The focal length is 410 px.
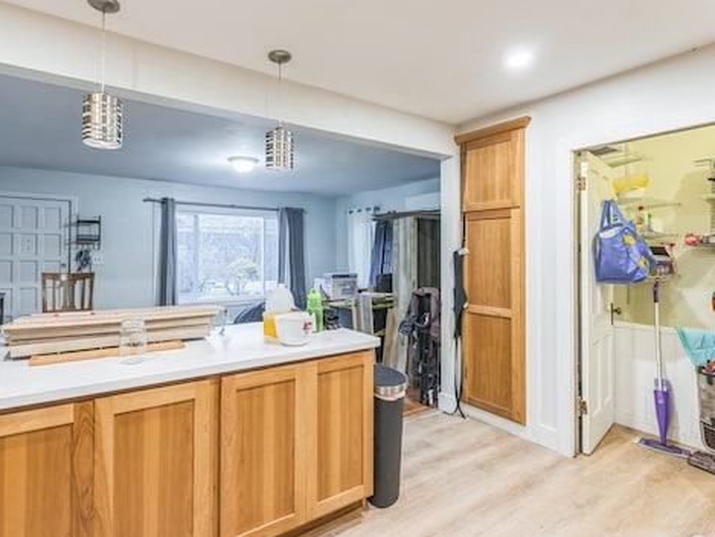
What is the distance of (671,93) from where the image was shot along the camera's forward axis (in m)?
2.44

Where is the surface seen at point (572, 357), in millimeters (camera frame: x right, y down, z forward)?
(1398, 581, 2927)

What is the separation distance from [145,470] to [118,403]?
286mm

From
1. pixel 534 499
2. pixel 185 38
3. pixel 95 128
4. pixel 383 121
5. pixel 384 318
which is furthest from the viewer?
pixel 384 318

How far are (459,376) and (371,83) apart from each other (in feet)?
7.92

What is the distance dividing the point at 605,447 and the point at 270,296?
2.60 meters

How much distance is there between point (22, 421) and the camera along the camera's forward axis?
1195 mm

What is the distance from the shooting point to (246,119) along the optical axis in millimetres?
2399

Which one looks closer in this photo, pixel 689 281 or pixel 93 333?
pixel 93 333

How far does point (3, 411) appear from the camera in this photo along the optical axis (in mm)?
1167

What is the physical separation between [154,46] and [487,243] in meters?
2.63

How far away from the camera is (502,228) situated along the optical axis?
3.22 metres

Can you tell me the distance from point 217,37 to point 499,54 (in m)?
1.50

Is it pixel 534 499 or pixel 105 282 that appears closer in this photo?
pixel 534 499

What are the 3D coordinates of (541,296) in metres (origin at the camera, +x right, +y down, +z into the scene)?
(1.26, 0.19, 3.04)

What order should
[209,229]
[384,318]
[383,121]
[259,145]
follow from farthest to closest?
[209,229] → [384,318] → [259,145] → [383,121]

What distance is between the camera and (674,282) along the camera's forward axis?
3.30 m

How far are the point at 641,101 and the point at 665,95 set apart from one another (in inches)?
4.5

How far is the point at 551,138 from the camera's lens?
296 centimetres

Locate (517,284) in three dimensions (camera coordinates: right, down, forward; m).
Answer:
(1.14, 0.11, 3.13)

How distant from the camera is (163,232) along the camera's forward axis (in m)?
5.71

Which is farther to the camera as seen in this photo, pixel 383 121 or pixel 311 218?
pixel 311 218

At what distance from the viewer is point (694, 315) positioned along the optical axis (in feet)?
10.6
